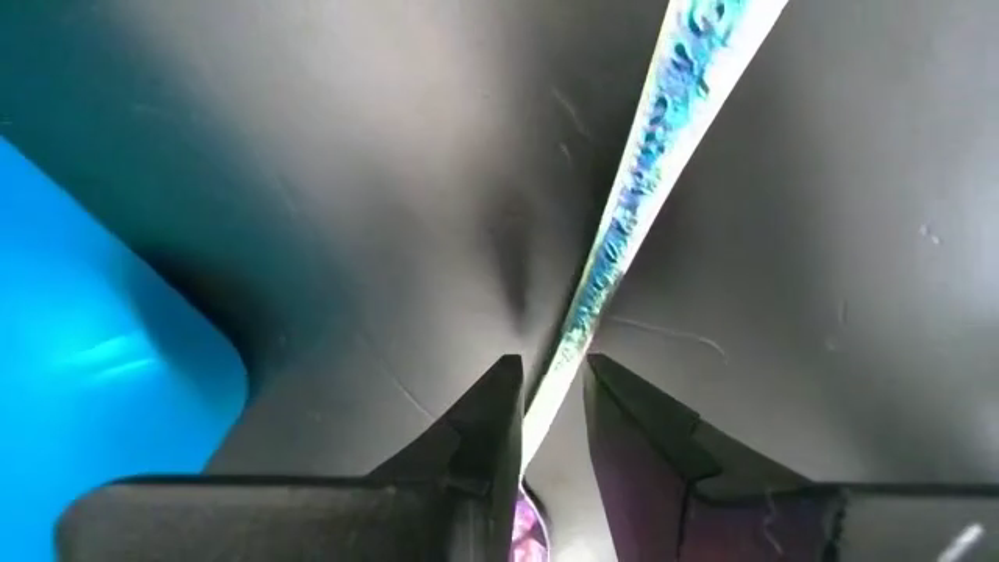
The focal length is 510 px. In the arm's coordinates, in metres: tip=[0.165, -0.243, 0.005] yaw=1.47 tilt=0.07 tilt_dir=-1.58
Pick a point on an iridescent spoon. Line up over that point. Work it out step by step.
Iridescent spoon: at (712, 32)
Spot straight below the gripper: (549, 340)
Gap right in the image ≈ 0.028 m
Gap up in the image ≈ 0.068 m
Image right, in the arm's axes = (cos(yaw), sin(yaw)) = (cos(1.47), sin(1.47)) = (0.101, 0.995)
Image up, in the arm's axes = (-sin(yaw), cos(yaw)) = (-0.995, 0.101)
Move = gap right * image right + gap up * image up = 0.028 * (0.101, 0.995) + 0.068 * (-0.995, 0.101) = (-0.065, 0.035) m
Goal = tip + move = (0.165, -0.243) + (-0.065, 0.035) = (0.100, -0.208) m
Length of the move = sqrt((-0.065)^2 + 0.035^2) = 0.074 m
Lined up to begin with (within 0.02 m)? 0.074 >= 0.02, so no
